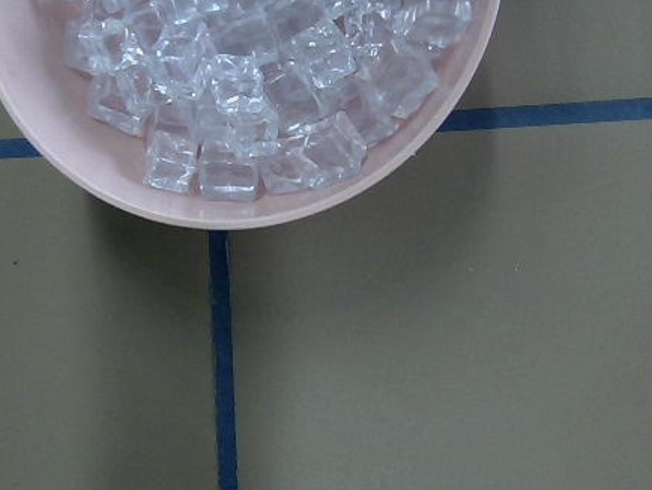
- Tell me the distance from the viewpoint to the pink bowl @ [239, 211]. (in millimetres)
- approximately 277 mm
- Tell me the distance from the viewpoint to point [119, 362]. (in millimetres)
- approximately 356 mm
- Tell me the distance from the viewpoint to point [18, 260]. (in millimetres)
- approximately 360 mm
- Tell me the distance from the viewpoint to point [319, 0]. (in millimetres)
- approximately 284 mm
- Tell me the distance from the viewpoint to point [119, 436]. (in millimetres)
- approximately 357 mm
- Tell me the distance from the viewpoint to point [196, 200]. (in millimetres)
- approximately 290 mm
